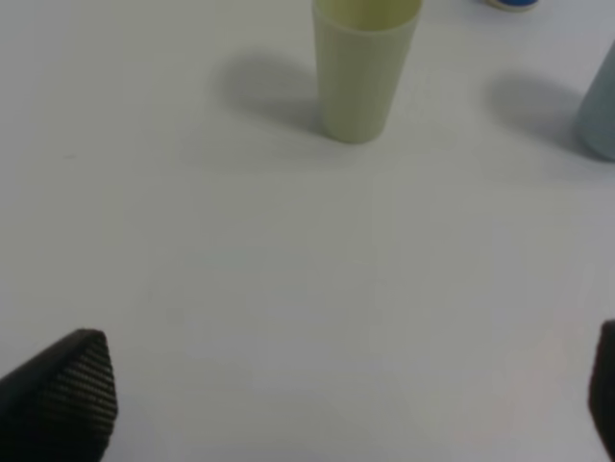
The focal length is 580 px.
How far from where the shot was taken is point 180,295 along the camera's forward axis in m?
0.366

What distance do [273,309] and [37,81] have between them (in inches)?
11.77

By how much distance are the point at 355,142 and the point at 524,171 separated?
0.127m

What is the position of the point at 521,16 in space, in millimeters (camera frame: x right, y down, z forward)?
(203, -199, 559)

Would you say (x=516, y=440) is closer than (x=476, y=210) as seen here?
Yes

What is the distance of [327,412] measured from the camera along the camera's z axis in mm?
320

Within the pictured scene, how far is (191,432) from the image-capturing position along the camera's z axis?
31.2 cm

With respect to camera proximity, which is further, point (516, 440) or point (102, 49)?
point (102, 49)

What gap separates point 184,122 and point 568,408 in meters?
0.334

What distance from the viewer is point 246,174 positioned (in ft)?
1.419

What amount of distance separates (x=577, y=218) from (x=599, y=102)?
0.288 ft

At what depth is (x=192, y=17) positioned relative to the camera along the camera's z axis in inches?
21.75

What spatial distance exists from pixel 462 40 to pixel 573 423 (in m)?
0.353

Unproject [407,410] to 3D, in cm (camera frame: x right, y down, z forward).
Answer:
(5.5, 10.0, 32.1)

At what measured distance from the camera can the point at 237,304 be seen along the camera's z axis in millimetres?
362

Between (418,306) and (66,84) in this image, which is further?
(66,84)

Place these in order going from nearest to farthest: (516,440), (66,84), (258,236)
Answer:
(516,440)
(258,236)
(66,84)

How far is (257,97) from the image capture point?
48.6cm

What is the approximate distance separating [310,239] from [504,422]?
161 millimetres

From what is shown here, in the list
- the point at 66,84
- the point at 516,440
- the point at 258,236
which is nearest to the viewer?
the point at 516,440

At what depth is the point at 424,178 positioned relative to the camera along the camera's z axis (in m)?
0.431

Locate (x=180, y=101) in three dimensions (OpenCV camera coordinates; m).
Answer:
(-0.104, -0.103, 0.482)

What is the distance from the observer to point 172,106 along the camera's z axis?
478 mm
